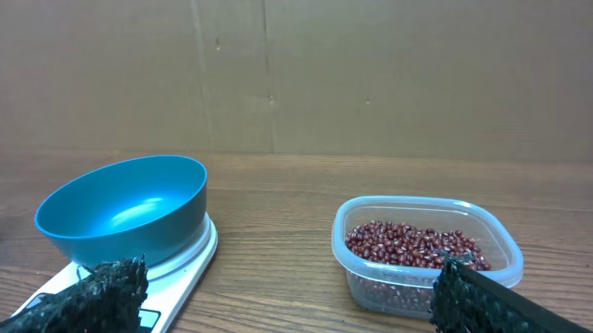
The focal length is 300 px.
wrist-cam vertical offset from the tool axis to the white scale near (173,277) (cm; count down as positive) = 17
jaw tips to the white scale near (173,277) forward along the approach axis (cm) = 16
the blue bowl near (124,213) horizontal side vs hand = left
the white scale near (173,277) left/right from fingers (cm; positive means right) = -13
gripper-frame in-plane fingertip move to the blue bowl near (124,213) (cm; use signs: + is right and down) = -22, 14
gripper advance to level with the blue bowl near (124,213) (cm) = 25
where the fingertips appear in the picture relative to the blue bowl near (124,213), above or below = below
